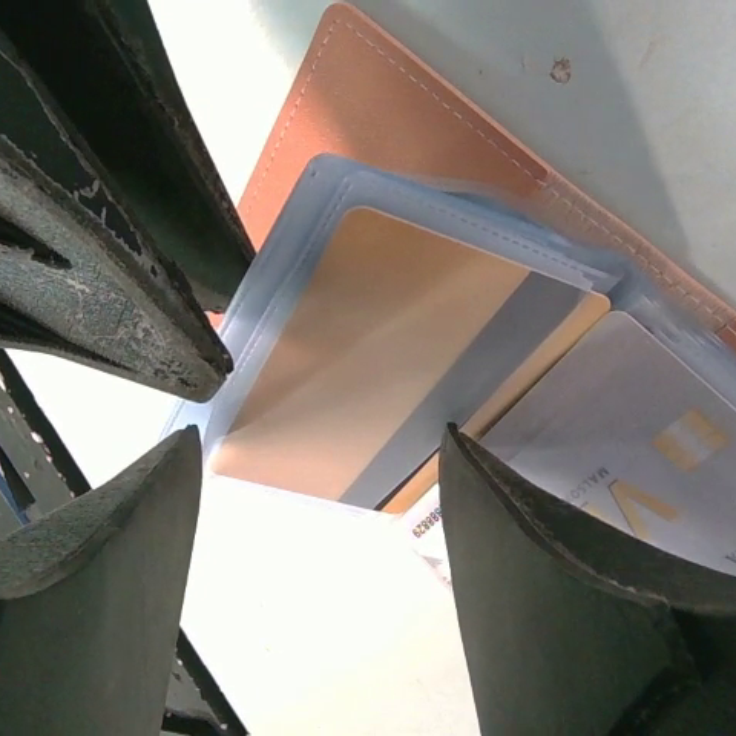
* **forward reach from the fingertips to the card holder at (371,111):** 2.1 inches
* **the card holder at (371,111) horizontal side vs hand:** right
* **the grey credit card lateral displacement from the jaws:** right 2.4 inches
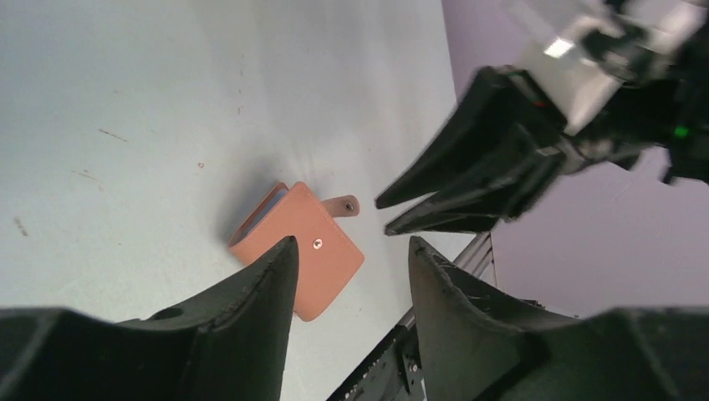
* **forward reach from the fingertips to the card holder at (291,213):** 3.7 inches
* **the card holder horizontal side vs hand:** left
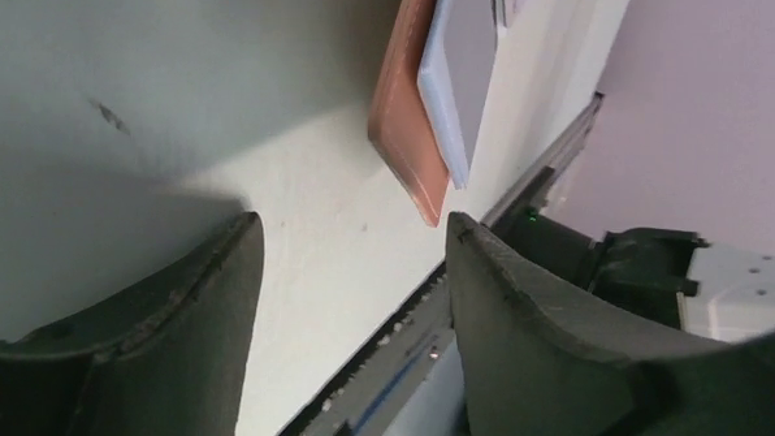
* **forward reach from the fingertips to the brown card holder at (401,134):** 0.2 inches
* **the brown card holder horizontal side vs hand:** right
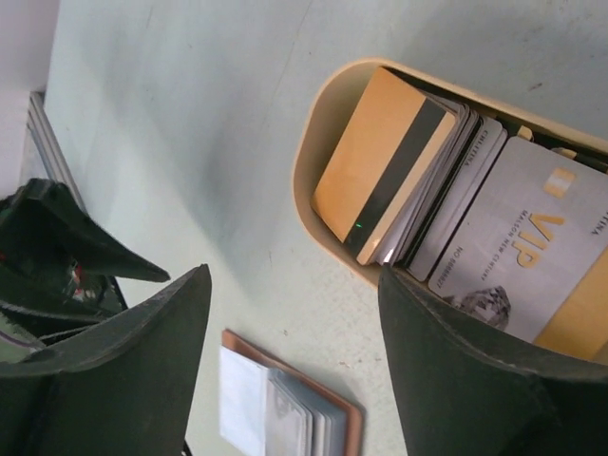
* **forward reach from the fingertips to the pale VIP credit card at (550,211):** 1.3 inches
* **the pale VIP credit card at (550,211) horizontal side vs hand:** right
